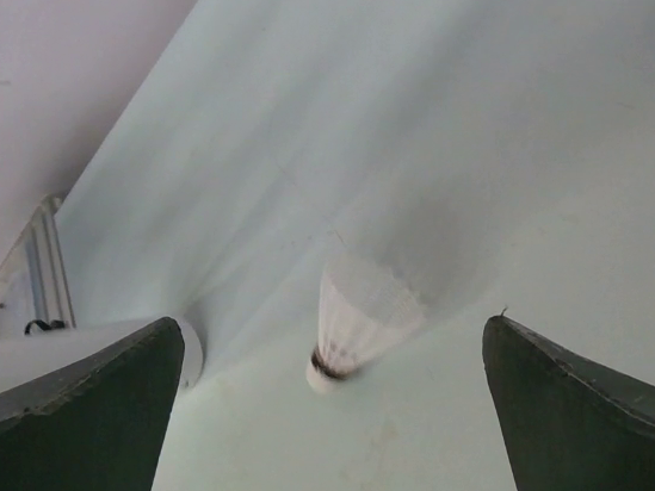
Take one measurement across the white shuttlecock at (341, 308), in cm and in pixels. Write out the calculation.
True size: about 5.3 cm
Edge pixels: (321, 278), (375, 357)
Size in the image = sqrt((375 - 321)^2 + (357 - 278)^2) = 96 px
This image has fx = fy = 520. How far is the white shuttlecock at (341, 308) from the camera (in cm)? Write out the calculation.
Distance from the camera = focal length * true size / size in the image = 520 * 5.3 / 96 = 28.7 cm
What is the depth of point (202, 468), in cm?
37.9
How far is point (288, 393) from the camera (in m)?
0.345
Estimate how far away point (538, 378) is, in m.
0.107
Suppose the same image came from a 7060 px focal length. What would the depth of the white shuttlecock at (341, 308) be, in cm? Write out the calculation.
Distance from the camera = focal length * true size / size in the image = 7060 * 5.3 / 96 = 389.8 cm
